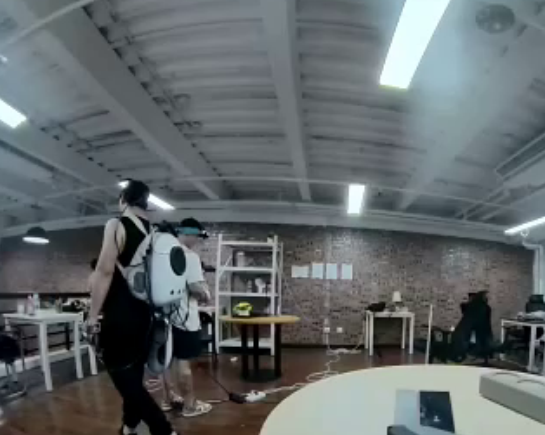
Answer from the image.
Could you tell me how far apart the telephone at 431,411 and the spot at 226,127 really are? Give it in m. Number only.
3.48

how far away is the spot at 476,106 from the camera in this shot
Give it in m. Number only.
1.82

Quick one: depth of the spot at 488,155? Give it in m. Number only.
2.60

